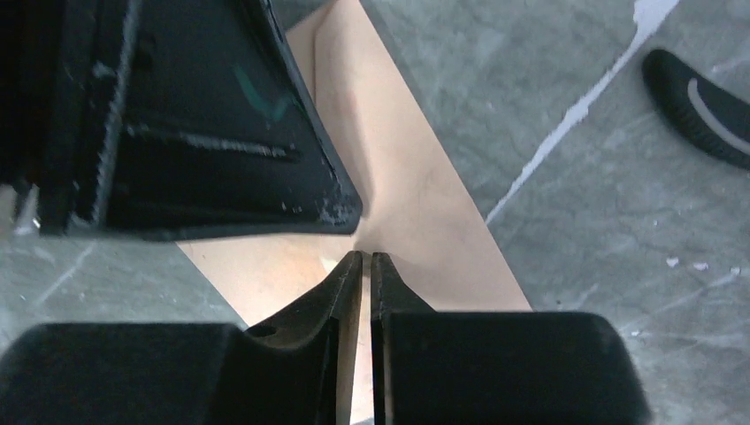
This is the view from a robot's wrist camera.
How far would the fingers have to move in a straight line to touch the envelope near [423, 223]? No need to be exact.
About 1 inch.
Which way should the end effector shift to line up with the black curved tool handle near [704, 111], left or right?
Right.
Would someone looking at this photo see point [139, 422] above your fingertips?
No.
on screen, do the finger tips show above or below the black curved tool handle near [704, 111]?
The finger tips appear below the black curved tool handle near [704, 111] in the photo.
